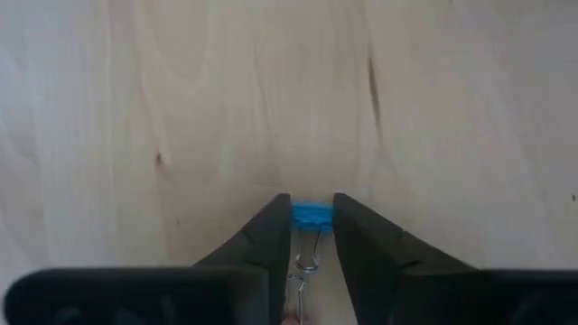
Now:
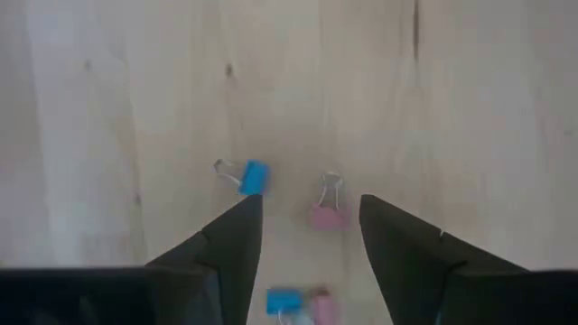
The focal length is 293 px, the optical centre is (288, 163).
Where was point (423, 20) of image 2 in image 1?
[385, 40]
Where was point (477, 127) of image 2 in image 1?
[475, 175]
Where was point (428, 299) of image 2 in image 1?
on the gripper
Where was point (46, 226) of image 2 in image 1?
out of view
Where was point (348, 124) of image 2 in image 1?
[301, 187]
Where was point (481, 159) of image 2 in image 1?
[487, 217]
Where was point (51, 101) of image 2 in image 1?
out of view
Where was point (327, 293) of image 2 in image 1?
out of view
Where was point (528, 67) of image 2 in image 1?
[531, 88]
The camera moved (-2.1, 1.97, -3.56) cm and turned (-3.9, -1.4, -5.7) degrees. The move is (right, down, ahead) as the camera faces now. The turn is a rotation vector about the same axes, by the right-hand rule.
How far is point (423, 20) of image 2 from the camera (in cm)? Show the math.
In image 1: (385, 40)
Lens distortion: small
With the camera's turn undone = (385, 40) rotated by (3.9, 1.4, 5.7) degrees = (409, 26)
Disparity in x = 409 − 423 = -14 px
Pixels from centre = 409 − 288 = 121 px
Depth = (focal length × move right − pixels from centre × move ahead) ÷ disparity = (293 × (-2.1) − 121 × (-3.56)) ÷ (-14) = (-615.3 − (-430.76)) ÷ (-14) = -184.54 ÷ (-14) = 13.2 cm
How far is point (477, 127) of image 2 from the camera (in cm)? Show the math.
In image 1: (475, 175)
Lens distortion: small
With the camera's turn undone = (475, 175) rotated by (3.9, 1.4, 5.7) degrees = (484, 174)
Disparity in y = 174 − 127 = 47 px
Pixels from centre = 174 − 163 = 11 px
Depth = (focal length × move down − pixels from centre × move ahead) ÷ disparity = (293 × 1.97 − 11 × (-3.56)) ÷ 47 = (577.21 − (-39.16)) ÷ 47 = 616.37 ÷ 47 = 13.1 cm
